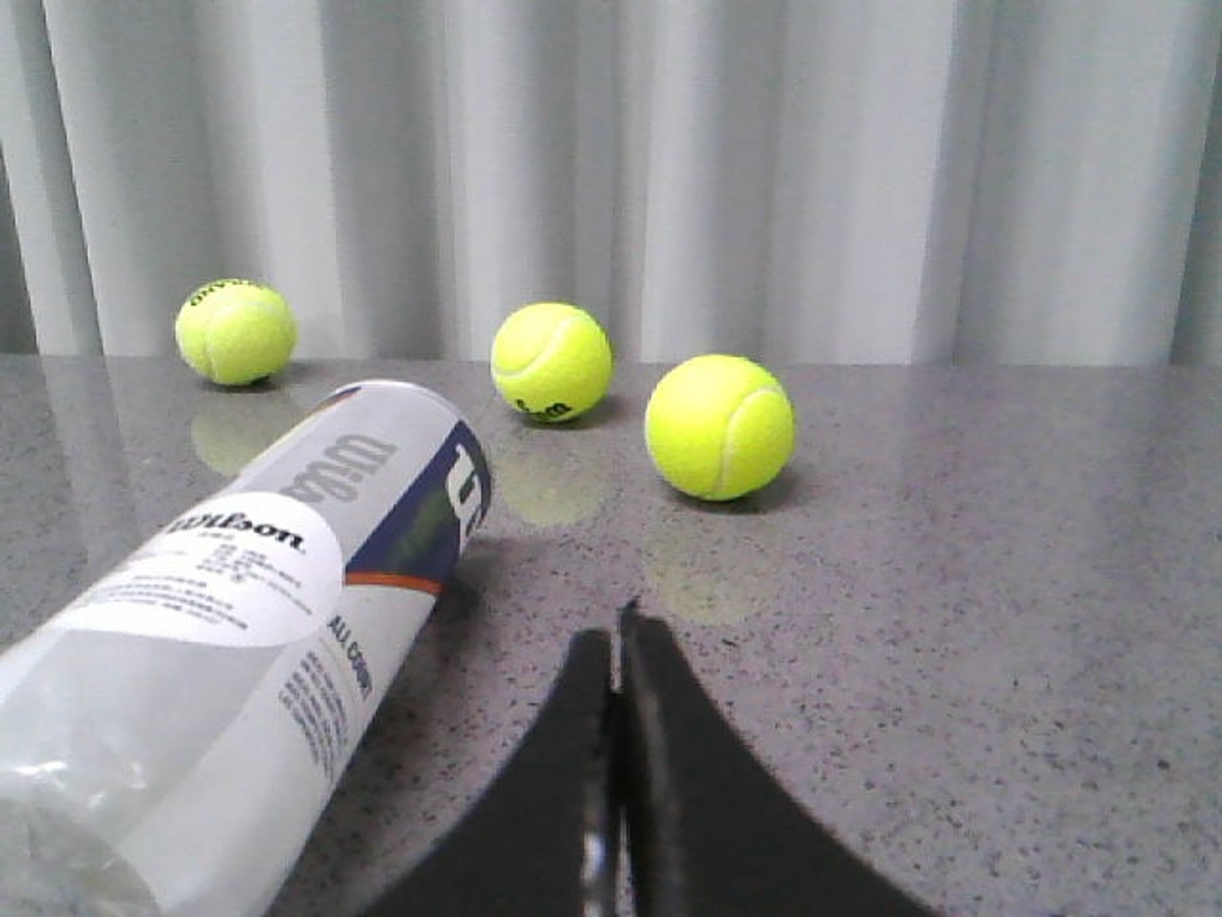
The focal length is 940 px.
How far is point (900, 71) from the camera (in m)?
0.60
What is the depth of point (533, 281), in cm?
66.2
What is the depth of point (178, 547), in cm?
22.6
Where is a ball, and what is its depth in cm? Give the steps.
Location: (718, 415)
Opposite edges: (646, 426), (795, 426)
Apparent size = 795 − 646 = 149 px
True size ≈ 6.6 cm
Distance from the camera = focal length × true size ÷ apparent size = 940 × 6.6 ÷ 149 = 41.6 cm
